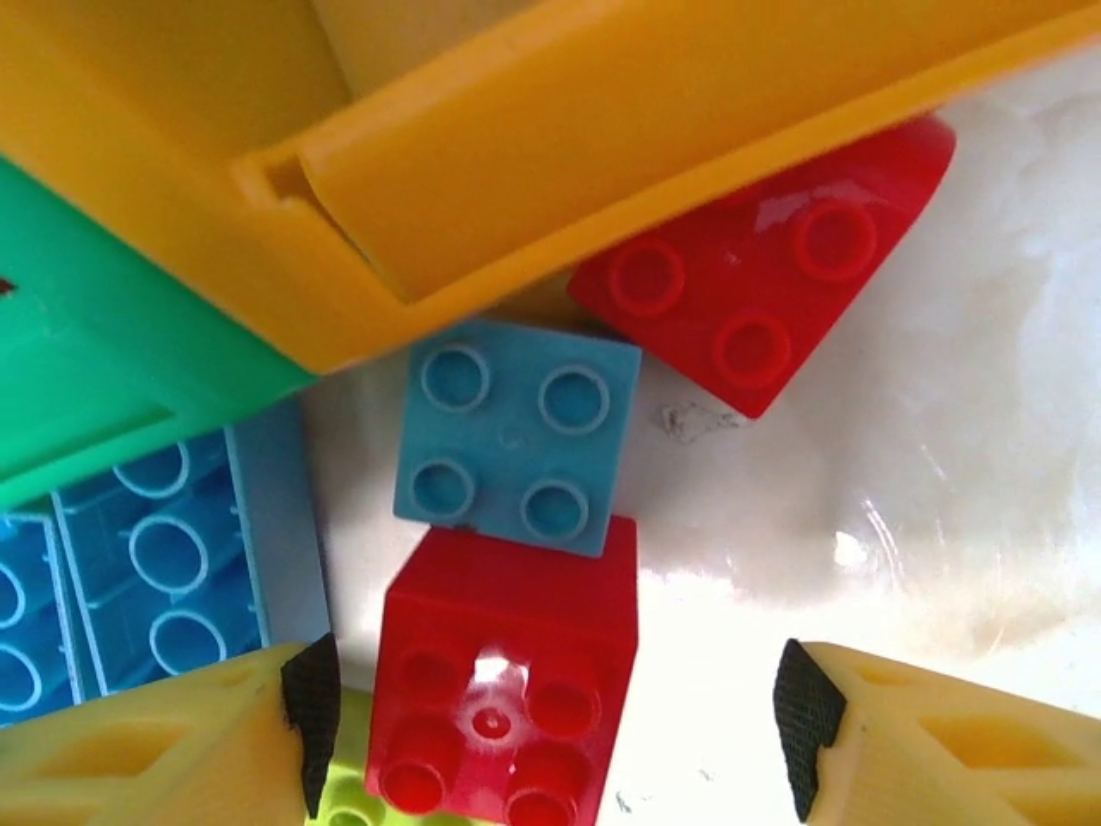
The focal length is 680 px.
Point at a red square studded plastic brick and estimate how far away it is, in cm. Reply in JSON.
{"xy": [499, 690], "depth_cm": 8.6}
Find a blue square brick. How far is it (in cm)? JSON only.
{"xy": [511, 434], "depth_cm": 9.4}
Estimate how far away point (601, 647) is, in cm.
8.2
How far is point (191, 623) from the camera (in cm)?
10.9
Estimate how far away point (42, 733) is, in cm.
6.6
